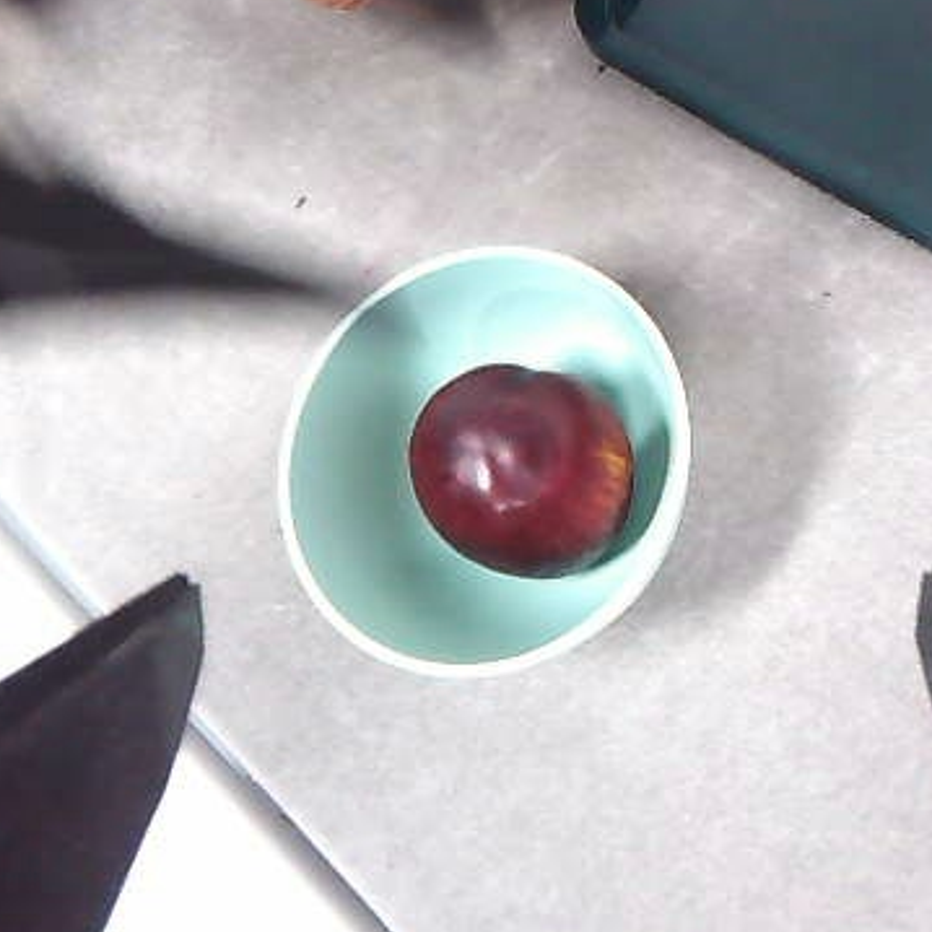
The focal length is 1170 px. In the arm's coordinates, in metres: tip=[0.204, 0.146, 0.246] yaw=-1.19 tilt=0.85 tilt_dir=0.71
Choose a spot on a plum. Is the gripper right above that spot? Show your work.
Plum: at (523, 468)
Going straight down, the gripper lands at: (841, 764)
Offset right in the picture ≈ -0.068 m
Offset up in the picture ≈ 0.069 m
Picture right, in the arm's axes = (cos(yaw), sin(yaw)) = (cos(-1.19), sin(-1.19)) = (0.372, -0.928)
Picture up, in the arm's axes = (-sin(yaw), cos(yaw)) = (0.928, 0.372)
Move = offset right × picture right + offset up × picture up = -0.068 × (0.372, -0.928) + 0.069 × (0.928, 0.372) = (0.039, 0.089) m
New position = tip + move = (0.204, 0.146) + (0.039, 0.089) = (0.243, 0.235) m
Length of the move = √(0.039² + 0.089²) = 0.097 m
Lined up (within 0.02 m)? 0.097 ≥ 0.02, so no
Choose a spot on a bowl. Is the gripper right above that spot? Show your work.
Bowl: at (346, 491)
Going straight down, the gripper lands at: (841, 764)
Offset right in the picture ≈ -0.130 m
Offset up in the picture ≈ 0.073 m
Picture right, in the arm's axes = (cos(yaw), sin(yaw)) = (cos(-1.19), sin(-1.19)) = (0.372, -0.928)
Picture up, in the arm's axes = (-sin(yaw), cos(yaw)) = (0.928, 0.372)
Move = offset right × picture right + offset up × picture up = -0.130 × (0.372, -0.928) + 0.073 × (0.928, 0.372) = (0.019, 0.148) m
New position = tip + move = (0.204, 0.146) + (0.019, 0.148) = (0.223, 0.294) m
Length of the move = √(0.019² + 0.148²) = 0.149 m
Lined up (within 0.02 m)? 0.149 ≥ 0.02, so no
